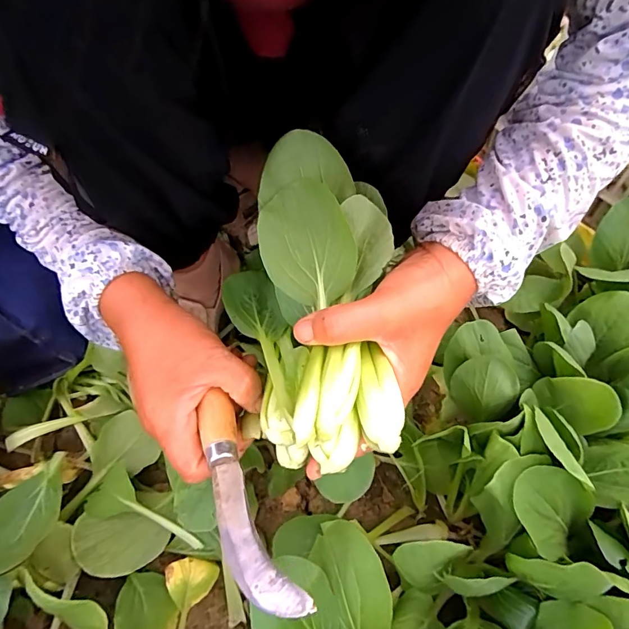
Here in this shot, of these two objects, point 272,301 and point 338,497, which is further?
point 338,497

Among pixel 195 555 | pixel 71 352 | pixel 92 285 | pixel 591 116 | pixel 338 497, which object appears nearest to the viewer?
pixel 591 116

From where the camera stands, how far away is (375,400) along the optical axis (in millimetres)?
232

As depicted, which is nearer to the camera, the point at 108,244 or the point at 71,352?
the point at 108,244

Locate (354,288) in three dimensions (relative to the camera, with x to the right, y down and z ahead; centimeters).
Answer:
(2.3, -1.5, 25.9)

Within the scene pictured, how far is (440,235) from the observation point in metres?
0.265

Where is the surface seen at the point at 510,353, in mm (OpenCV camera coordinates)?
(167, 33, 373)

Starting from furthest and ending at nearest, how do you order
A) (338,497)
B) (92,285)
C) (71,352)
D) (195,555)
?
(71,352)
(195,555)
(338,497)
(92,285)

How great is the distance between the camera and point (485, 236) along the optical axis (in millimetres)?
245

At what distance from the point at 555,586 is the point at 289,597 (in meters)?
0.181

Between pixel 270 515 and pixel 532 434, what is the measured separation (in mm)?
268

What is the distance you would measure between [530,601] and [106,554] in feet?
1.148

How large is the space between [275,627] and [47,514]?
227mm

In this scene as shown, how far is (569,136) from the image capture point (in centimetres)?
24.9

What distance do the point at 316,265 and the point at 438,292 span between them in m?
0.072

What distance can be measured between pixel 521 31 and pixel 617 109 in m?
0.080

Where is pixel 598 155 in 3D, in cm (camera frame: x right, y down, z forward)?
(16.2, -9.1, 25.0)

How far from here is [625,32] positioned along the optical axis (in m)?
0.223

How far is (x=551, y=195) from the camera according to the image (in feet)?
0.828

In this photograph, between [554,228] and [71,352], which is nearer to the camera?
[554,228]

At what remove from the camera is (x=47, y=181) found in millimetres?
313

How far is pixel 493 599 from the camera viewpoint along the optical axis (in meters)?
0.323

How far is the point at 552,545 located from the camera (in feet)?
1.011
